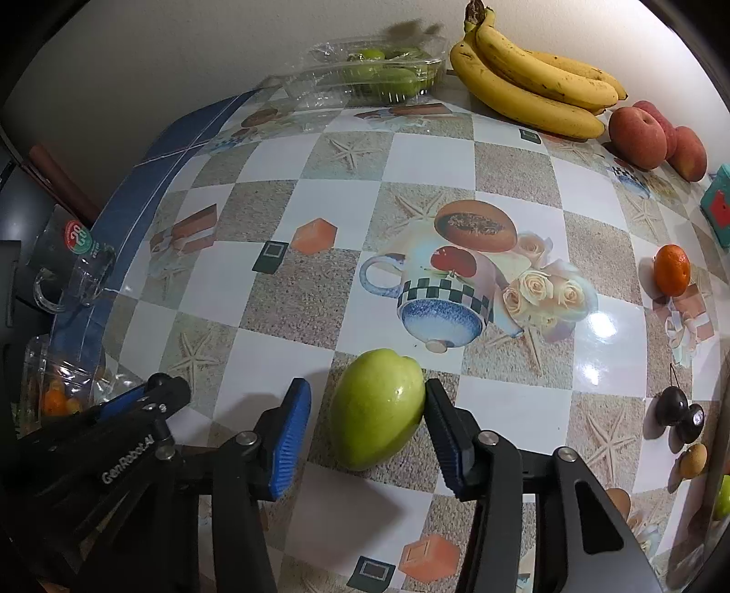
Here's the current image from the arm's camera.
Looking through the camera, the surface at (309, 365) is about 6 in away.
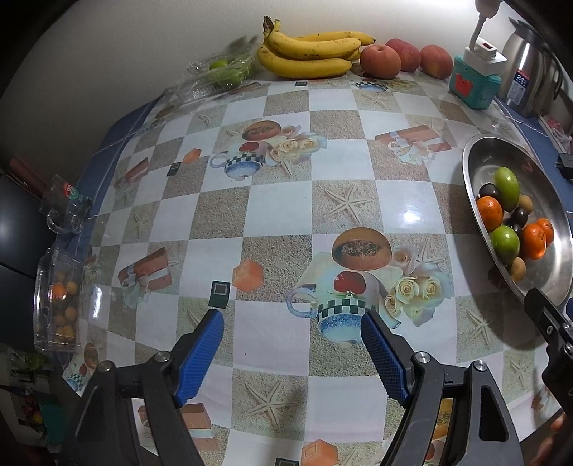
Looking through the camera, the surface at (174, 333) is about 8 in away.
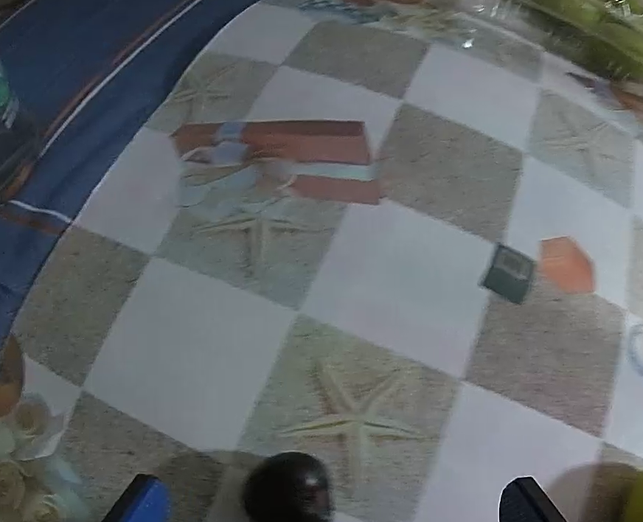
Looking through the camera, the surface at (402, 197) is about 8 in away.
